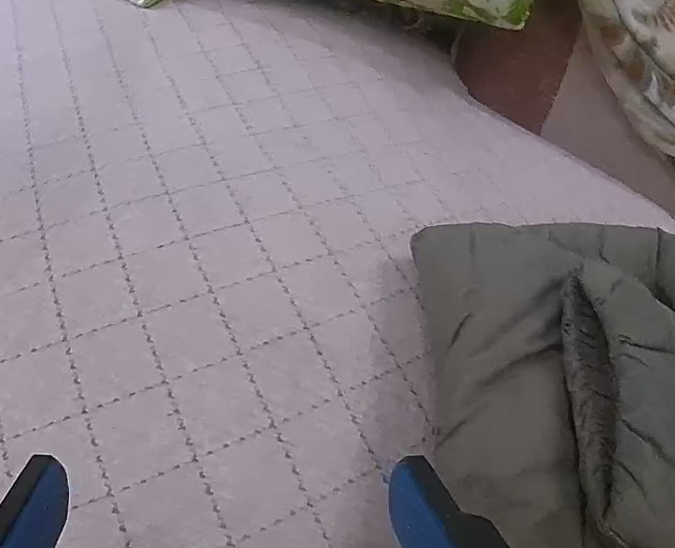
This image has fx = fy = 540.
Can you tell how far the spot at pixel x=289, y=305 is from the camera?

~0.251 m

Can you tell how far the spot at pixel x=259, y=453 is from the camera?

~0.198 m

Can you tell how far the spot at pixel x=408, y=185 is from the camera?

~0.349 m

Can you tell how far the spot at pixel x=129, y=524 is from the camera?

~0.162 m

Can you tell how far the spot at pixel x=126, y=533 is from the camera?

~0.159 m

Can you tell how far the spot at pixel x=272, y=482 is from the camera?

~0.191 m

